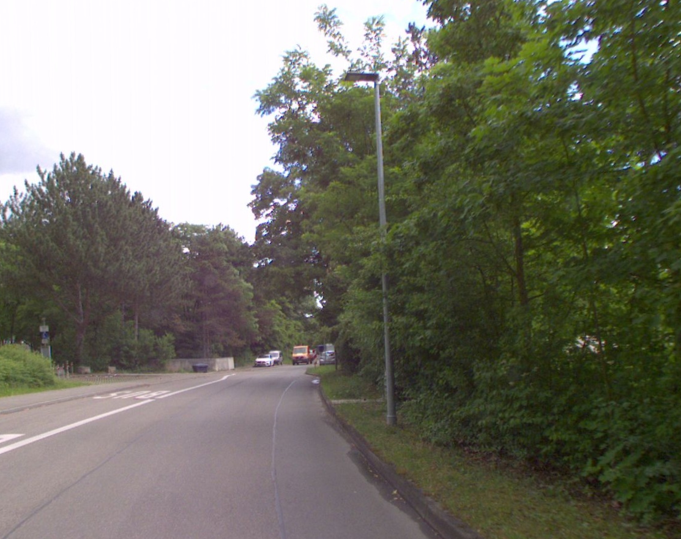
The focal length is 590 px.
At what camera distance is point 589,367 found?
249 inches

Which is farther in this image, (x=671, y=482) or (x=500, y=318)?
(x=500, y=318)

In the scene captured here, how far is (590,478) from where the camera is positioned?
5.96 m

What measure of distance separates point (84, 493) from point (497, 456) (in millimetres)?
4922

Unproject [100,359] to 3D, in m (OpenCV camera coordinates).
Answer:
(-16.79, 6.01, 38.63)

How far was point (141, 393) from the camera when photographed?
71.3ft

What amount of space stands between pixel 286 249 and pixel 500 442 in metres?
17.9

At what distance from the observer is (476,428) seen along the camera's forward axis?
27.0 feet

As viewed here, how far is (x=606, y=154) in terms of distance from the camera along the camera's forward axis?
4816mm

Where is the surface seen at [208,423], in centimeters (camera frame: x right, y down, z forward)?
(-282, 318, 1199)

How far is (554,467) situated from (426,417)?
296cm

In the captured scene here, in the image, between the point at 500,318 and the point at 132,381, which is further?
the point at 132,381

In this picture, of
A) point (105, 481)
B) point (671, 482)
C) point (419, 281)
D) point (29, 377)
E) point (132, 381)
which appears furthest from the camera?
point (132, 381)

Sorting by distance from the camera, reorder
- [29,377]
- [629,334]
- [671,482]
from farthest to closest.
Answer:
[29,377], [629,334], [671,482]

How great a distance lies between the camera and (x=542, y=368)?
21.6 ft

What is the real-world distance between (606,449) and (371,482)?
2358 millimetres

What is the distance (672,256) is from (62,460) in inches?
285

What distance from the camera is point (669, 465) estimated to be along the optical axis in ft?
17.4

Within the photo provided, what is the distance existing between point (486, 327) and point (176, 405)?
11426mm

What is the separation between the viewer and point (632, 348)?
20.2ft

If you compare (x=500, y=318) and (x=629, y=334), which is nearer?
(x=629, y=334)

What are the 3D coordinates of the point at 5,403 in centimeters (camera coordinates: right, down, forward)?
(-991, 383, 1571)

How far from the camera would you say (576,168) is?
19.1 feet
